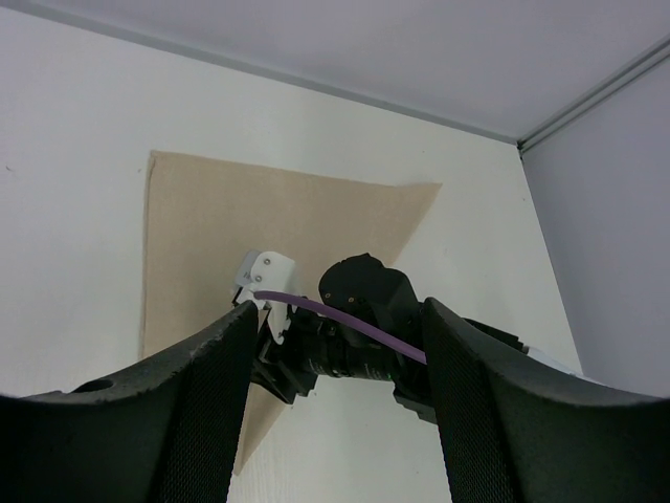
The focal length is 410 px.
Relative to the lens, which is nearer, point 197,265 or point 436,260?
point 197,265

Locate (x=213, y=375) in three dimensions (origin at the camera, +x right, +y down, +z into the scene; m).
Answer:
(-0.031, 0.030, 0.099)

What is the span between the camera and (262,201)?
0.58m

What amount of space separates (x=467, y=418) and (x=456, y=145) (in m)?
0.82

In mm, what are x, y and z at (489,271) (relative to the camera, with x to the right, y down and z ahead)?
(274, 34, 754)

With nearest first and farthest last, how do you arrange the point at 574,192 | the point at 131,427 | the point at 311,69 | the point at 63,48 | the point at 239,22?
the point at 131,427 < the point at 63,48 < the point at 239,22 < the point at 311,69 < the point at 574,192

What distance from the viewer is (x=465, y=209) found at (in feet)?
2.57

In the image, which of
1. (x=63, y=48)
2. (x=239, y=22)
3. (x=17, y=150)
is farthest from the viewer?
(x=239, y=22)

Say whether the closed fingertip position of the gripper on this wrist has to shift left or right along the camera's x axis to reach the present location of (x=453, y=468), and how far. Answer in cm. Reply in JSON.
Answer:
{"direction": "right", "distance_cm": 3.2}

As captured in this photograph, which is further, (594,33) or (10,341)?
(594,33)

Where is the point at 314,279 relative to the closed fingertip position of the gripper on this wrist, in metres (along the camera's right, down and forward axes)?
(-0.035, 0.018, 0.428)

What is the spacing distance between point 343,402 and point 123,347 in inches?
10.80

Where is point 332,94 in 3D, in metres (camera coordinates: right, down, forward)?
(-0.015, -0.283, 0.731)

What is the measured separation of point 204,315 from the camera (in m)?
0.49

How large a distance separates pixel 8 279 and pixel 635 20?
97.2cm

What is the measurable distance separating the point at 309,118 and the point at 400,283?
0.45 metres

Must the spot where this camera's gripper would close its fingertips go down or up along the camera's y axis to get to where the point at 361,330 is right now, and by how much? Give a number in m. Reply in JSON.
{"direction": "down", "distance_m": 0.038}

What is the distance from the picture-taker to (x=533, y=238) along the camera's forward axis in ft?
2.80

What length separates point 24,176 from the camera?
45.4 cm

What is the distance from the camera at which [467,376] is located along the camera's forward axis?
96mm

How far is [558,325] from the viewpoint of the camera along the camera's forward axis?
0.79 meters

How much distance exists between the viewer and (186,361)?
0.09 meters

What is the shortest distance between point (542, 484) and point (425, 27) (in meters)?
0.71

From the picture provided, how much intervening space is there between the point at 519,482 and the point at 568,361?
2.715ft

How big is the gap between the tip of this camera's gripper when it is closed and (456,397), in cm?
5.7

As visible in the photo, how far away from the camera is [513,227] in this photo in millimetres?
833

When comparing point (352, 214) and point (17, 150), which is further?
point (352, 214)
